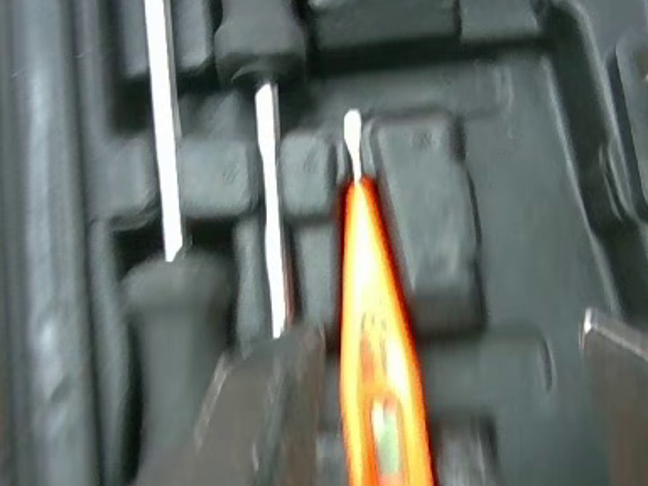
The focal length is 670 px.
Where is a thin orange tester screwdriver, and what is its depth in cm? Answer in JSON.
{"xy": [390, 473], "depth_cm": 14.1}
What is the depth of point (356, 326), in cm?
14.5
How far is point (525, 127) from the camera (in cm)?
16.6
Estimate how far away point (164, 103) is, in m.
0.153
